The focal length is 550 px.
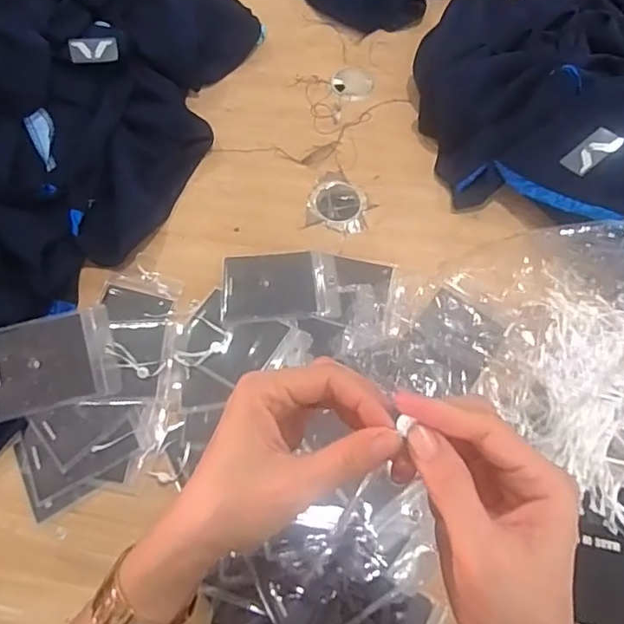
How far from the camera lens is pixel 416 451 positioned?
0.917 ft

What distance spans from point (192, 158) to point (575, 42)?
0.489 m

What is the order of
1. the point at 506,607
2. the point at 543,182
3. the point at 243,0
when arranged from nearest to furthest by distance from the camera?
1. the point at 506,607
2. the point at 543,182
3. the point at 243,0

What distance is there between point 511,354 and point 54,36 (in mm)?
599

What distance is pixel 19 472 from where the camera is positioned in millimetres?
534

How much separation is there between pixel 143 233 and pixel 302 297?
0.658 feet

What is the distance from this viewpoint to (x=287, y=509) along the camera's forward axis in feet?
0.914

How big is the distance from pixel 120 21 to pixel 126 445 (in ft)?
1.716

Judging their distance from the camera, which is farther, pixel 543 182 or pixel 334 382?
pixel 543 182

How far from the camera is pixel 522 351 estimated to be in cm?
56.3

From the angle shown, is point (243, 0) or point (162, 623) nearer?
point (162, 623)

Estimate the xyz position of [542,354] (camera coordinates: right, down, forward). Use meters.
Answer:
(0.215, 0.033, 0.557)

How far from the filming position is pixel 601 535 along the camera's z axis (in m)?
0.534

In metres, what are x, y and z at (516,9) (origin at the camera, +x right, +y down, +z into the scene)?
(0.255, -0.381, 0.662)

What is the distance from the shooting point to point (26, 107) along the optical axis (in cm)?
54.9

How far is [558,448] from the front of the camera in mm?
537

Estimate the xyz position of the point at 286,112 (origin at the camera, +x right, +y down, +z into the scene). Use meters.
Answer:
(-0.036, -0.272, 0.710)

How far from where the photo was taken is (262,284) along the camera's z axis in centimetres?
61.6

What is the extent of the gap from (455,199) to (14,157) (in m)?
0.500

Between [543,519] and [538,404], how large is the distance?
300 millimetres

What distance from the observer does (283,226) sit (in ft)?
2.115

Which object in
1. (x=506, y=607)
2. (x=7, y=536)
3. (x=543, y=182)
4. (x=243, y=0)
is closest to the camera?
(x=506, y=607)

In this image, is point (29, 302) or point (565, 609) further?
point (29, 302)
